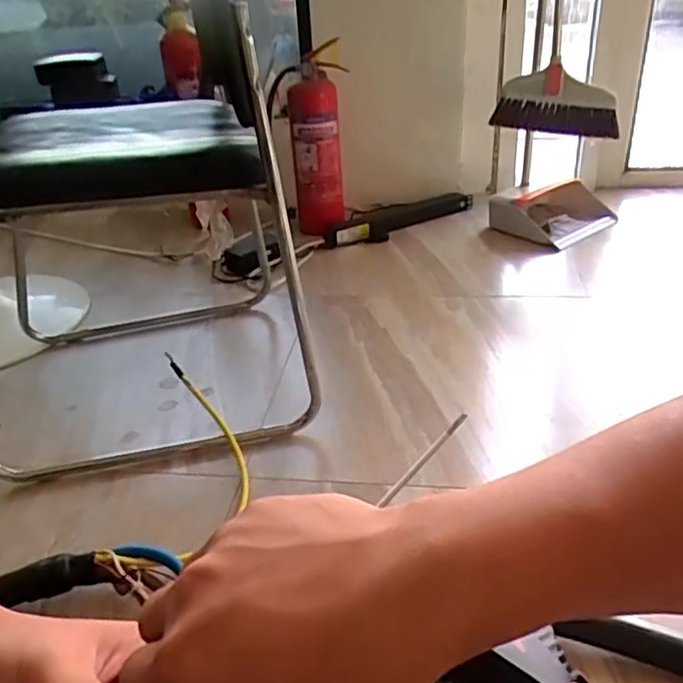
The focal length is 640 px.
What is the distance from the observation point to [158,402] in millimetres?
1105

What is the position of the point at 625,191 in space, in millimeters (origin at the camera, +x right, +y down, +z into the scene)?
(847, -446, 1908)

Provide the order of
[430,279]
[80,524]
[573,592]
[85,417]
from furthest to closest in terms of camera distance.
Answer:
[430,279] → [85,417] → [80,524] → [573,592]

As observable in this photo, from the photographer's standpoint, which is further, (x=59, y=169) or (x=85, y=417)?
(x=85, y=417)

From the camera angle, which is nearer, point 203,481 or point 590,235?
point 203,481

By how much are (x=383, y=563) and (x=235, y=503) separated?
2.453ft

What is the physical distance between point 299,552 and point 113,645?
0.464 ft

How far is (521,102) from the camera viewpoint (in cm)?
160.0

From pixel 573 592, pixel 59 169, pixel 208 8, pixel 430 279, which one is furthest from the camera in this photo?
pixel 430 279

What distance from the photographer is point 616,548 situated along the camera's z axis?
0.20 metres

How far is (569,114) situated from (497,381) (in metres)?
0.95

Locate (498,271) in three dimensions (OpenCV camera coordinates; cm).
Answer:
(36.6, -16.3, 149.2)

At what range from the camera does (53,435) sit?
1.06 metres

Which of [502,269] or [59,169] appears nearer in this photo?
[59,169]

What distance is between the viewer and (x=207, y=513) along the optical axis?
0.90 metres

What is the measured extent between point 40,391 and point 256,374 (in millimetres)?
382

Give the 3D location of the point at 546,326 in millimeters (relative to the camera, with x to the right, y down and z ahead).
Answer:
(435, -31, 1356)

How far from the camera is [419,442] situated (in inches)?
38.88

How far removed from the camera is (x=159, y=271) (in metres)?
1.69

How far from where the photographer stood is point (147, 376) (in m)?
1.16

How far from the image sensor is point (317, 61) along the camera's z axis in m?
1.54

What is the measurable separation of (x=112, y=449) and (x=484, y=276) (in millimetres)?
883

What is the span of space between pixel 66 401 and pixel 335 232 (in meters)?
0.83
